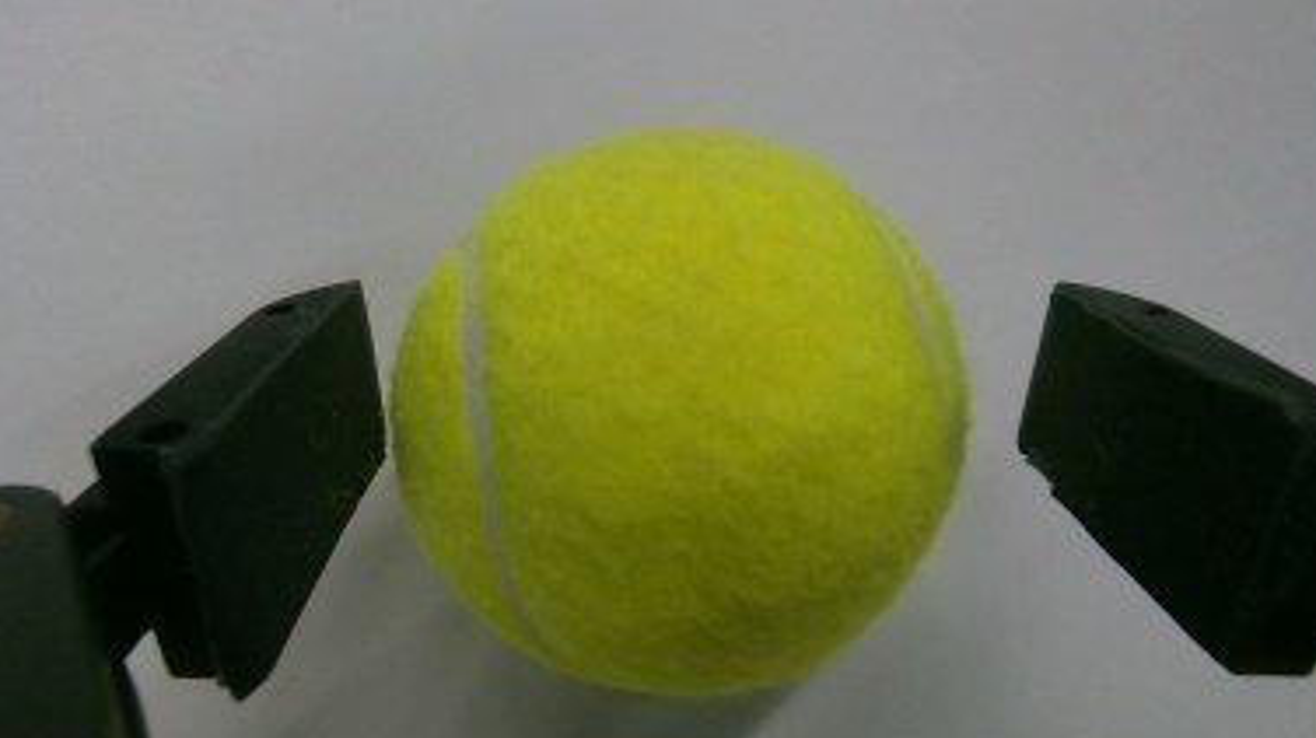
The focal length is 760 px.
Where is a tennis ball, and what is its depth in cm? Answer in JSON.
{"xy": [684, 403], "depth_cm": 6.5}
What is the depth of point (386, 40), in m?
0.151
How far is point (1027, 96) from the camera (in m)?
0.169
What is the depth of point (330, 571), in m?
0.113
